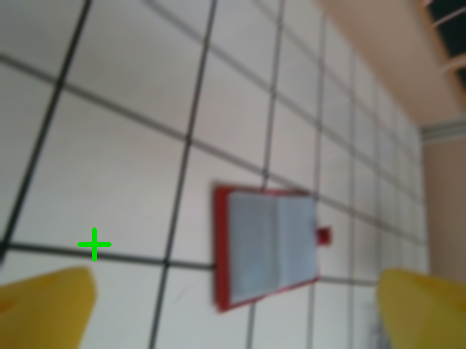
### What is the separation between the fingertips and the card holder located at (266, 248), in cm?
18.9 centimetres.

